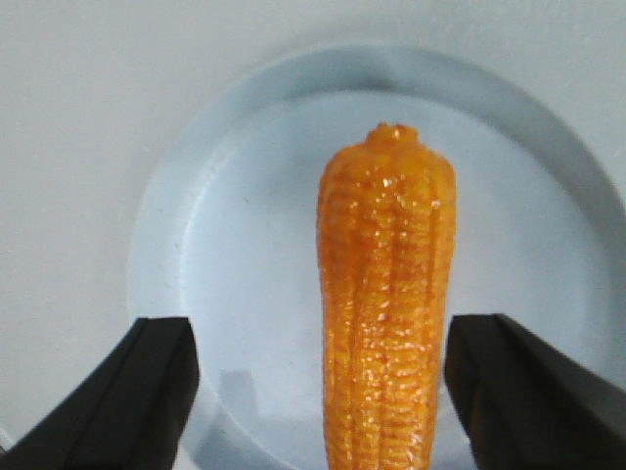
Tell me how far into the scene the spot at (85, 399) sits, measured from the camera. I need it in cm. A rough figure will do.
approx. 8cm
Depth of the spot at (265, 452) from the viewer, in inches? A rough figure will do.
approx. 8in
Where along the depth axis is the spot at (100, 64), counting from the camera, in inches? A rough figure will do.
approx. 8in
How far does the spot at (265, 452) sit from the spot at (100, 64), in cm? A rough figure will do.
approx. 18cm
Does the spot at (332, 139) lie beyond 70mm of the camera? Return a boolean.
true
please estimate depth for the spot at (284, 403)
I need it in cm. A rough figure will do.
approx. 20cm
